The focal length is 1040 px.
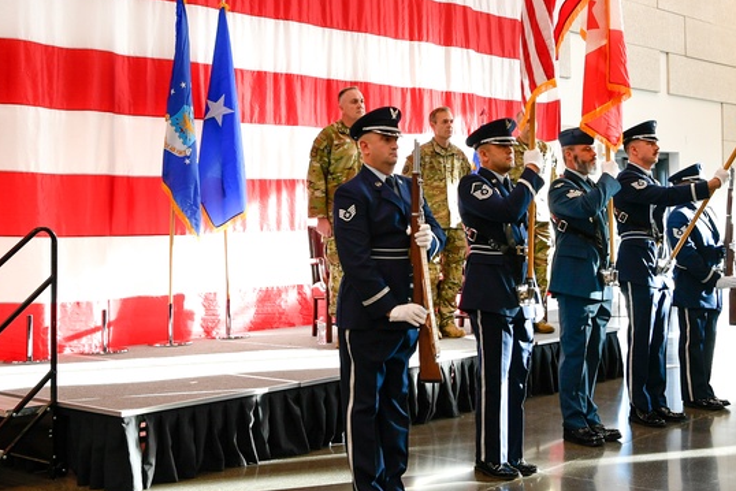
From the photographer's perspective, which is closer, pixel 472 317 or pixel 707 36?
pixel 472 317

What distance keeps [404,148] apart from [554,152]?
1.86 meters

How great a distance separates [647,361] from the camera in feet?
19.6

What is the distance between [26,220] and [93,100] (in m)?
0.94

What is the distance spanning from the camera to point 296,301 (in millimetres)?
8413

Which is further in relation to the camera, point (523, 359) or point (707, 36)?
point (707, 36)

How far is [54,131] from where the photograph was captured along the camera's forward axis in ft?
22.4

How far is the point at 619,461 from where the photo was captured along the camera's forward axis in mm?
5061

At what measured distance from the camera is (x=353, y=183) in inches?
165

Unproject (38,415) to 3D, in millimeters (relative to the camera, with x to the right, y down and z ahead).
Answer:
(-1544, 793, 5114)

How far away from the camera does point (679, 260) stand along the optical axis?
20.1 feet

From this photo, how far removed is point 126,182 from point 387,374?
3.52 m

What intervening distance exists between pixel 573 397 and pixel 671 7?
9174 millimetres

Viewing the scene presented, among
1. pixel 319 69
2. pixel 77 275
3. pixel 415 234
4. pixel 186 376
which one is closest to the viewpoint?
pixel 415 234

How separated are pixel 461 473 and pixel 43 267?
326 cm

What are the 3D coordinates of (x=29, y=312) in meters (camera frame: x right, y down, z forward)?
(-2.10, 0.41, 6.71)

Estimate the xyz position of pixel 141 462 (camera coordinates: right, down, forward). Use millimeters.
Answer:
(-1006, 968, 4834)

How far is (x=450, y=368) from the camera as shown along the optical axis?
257 inches

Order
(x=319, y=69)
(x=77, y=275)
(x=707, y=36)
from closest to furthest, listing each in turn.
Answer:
(x=77, y=275) < (x=319, y=69) < (x=707, y=36)

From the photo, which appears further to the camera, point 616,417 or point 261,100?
point 261,100

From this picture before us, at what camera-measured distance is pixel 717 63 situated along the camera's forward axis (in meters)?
14.2

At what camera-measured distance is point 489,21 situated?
1013cm

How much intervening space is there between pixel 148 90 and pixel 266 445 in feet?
9.80
